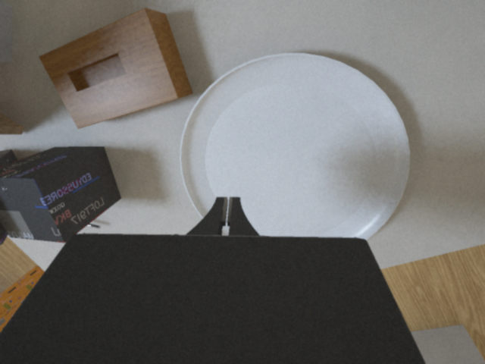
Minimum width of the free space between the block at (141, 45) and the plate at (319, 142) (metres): 0.009
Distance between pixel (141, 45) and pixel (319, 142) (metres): 0.144
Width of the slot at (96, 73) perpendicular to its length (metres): 0.014
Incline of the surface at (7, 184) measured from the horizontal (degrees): 0
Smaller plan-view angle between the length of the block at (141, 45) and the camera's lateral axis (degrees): 16
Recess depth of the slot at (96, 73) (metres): 0.008
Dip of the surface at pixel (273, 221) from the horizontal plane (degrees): 0
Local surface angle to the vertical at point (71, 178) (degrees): 0
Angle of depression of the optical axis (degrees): 60
